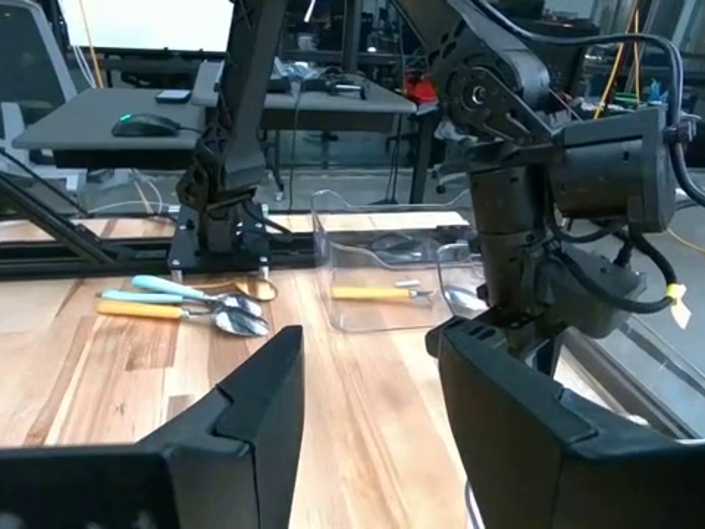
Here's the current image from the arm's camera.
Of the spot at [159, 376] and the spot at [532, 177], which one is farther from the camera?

The spot at [159, 376]

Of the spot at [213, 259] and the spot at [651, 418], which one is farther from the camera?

The spot at [213, 259]

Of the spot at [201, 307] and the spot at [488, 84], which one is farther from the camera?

The spot at [201, 307]

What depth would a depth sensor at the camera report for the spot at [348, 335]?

Approximately 510 mm

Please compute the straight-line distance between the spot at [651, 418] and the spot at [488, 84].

Approximately 322 mm

